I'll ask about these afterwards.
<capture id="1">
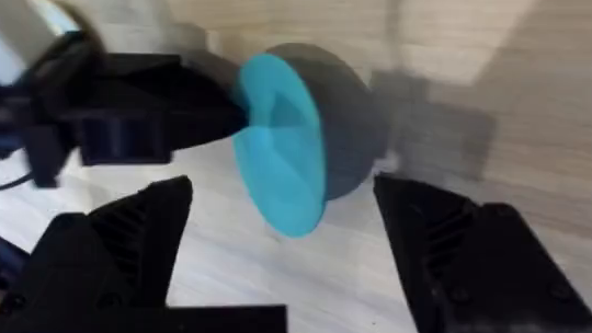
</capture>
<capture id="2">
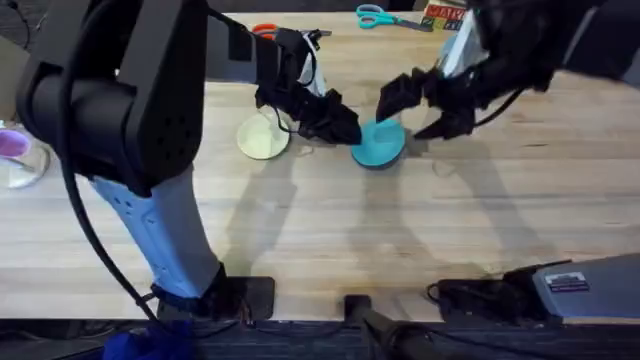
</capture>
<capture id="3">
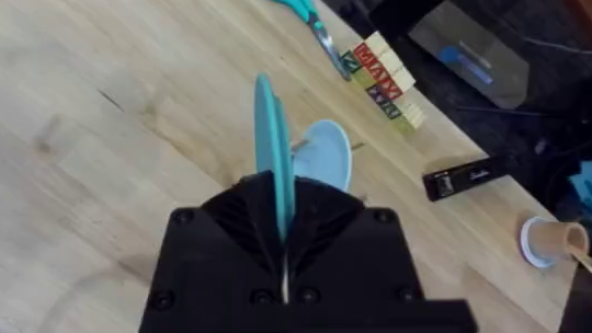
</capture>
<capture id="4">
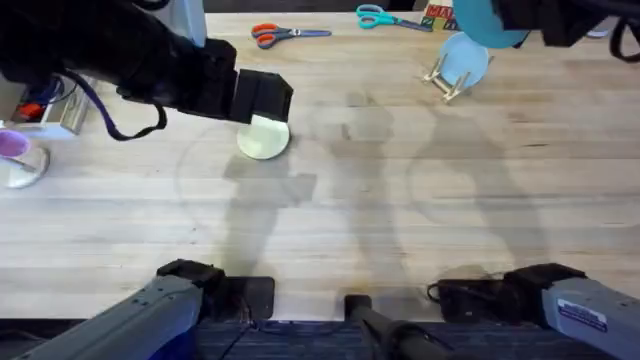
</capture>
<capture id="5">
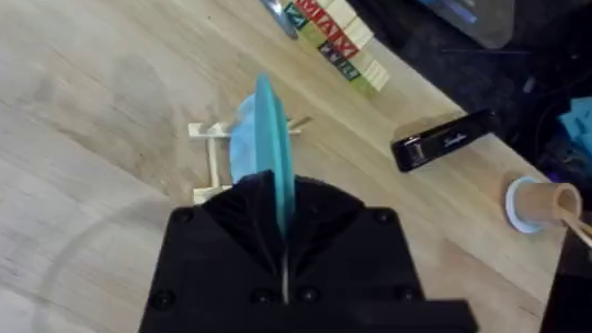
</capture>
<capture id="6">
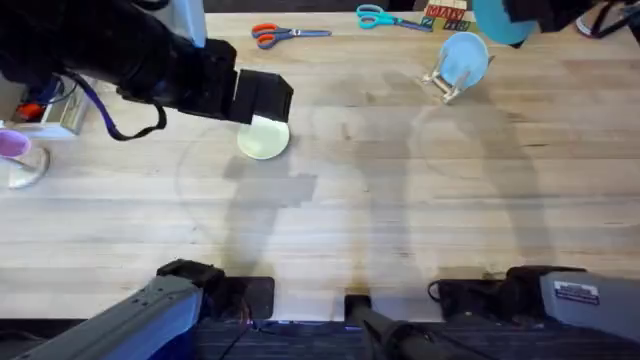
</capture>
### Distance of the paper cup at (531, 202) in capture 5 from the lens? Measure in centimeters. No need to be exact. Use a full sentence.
Relative to the camera, the paper cup at (531, 202) in capture 5 sits at a depth of 56 centimetres.

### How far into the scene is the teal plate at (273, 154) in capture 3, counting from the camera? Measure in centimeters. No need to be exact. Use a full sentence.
The distance from the camera to the teal plate at (273, 154) in capture 3 is 18 centimetres.

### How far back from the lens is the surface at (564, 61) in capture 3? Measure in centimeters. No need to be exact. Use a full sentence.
From where the picture was taken, the surface at (564, 61) in capture 3 is about 236 centimetres away.

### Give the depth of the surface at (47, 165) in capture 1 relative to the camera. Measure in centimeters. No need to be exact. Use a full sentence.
From where the picture was taken, the surface at (47, 165) in capture 1 is about 22 centimetres away.

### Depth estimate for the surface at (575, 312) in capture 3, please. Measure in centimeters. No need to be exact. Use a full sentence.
The surface at (575, 312) in capture 3 lies at roughly 176 centimetres from the camera.

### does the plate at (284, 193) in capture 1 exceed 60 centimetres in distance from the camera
No

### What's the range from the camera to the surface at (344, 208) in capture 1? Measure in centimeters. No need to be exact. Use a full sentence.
From where the picture was taken, the surface at (344, 208) in capture 1 is about 28 centimetres away.

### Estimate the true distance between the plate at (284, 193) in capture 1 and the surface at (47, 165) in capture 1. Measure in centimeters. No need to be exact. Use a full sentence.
From the plate at (284, 193) in capture 1 to the surface at (47, 165) in capture 1 it is 14 centimetres.

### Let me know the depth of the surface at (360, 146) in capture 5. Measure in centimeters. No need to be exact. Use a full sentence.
Seen from the camera, the surface at (360, 146) in capture 5 lies at a depth of 51 centimetres.

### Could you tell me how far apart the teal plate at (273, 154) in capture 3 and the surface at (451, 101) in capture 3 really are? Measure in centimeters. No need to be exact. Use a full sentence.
The vector from the teal plate at (273, 154) in capture 3 to the surface at (451, 101) in capture 3 has a length of 189 centimetres.

